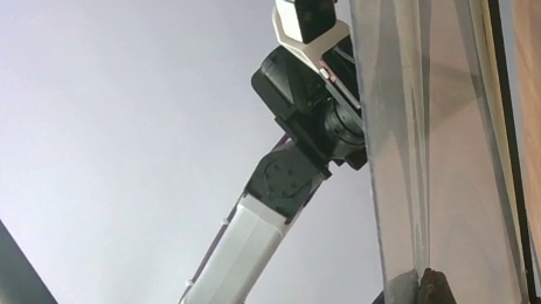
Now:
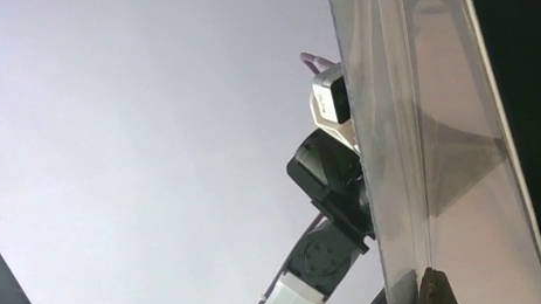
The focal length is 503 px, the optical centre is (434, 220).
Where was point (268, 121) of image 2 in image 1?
[245, 38]
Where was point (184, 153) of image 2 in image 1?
[155, 68]
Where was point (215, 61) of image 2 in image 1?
out of view
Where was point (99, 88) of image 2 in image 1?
out of view
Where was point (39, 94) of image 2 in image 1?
out of view
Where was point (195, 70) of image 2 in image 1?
out of view
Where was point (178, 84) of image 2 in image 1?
out of view
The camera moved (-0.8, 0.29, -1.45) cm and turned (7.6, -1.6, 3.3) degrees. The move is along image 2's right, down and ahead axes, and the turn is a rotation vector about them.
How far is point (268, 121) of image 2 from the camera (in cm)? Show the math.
In image 1: (245, 38)
Lens distortion: small
With the camera's turn undone = (245, 38) rotated by (-7.6, 1.6, -3.3) degrees = (260, 122)
Shift in x = 260 - 268 = -8 px, too small to triangulate
Estimated depth ≈ 77.8 cm
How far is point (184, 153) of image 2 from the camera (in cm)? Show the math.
In image 1: (155, 68)
Lens distortion: small
With the camera's turn undone = (155, 68) rotated by (-7.6, 1.6, -3.3) degrees = (175, 155)
Shift in x = 175 - 184 = -9 px, too small to triangulate
Estimated depth ≈ 80.3 cm
